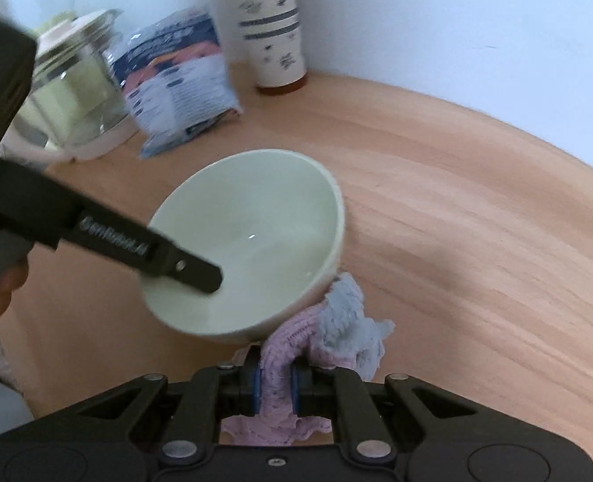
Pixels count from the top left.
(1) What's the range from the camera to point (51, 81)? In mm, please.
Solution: Approximately 298 mm
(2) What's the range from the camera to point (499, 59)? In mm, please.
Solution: Approximately 259 mm
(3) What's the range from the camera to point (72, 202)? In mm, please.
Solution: Approximately 105 mm
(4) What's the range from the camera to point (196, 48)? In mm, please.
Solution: Approximately 328 mm
